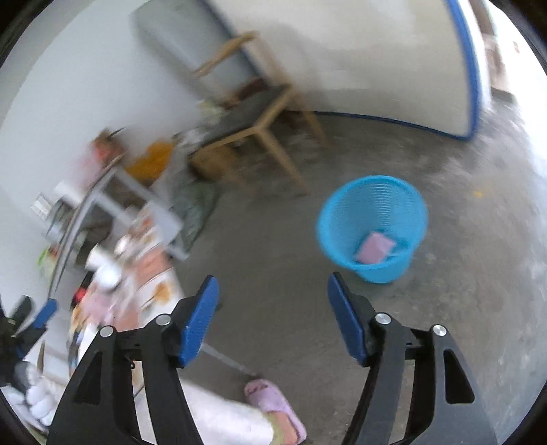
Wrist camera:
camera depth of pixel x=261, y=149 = 1436mm
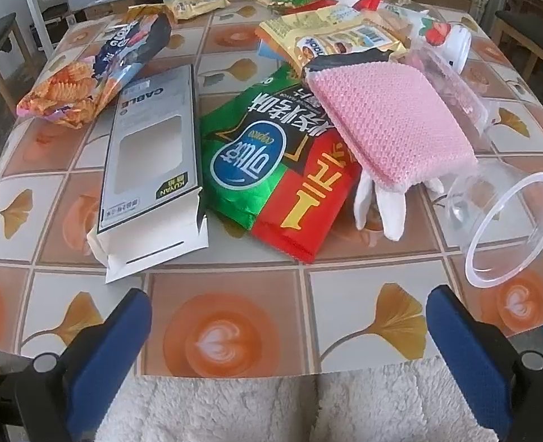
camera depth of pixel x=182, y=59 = 387mm
